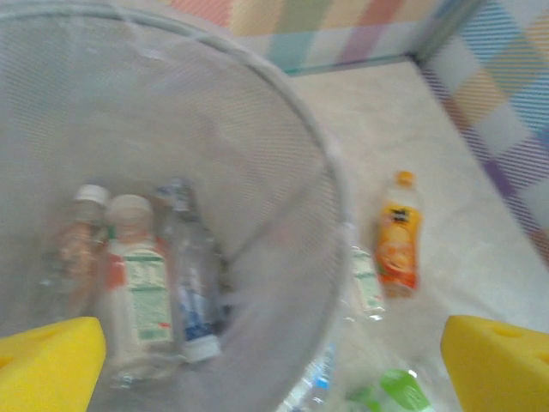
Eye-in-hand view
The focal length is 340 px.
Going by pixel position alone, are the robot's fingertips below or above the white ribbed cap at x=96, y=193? below
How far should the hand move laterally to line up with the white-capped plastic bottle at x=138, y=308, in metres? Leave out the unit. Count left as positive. 0.10
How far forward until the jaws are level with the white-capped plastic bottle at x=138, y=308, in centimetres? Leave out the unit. 12
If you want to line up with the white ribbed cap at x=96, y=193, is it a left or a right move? left
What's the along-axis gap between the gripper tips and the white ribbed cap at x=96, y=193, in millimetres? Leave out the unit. 253
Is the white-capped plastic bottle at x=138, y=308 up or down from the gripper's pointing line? down
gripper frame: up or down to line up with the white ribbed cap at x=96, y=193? down
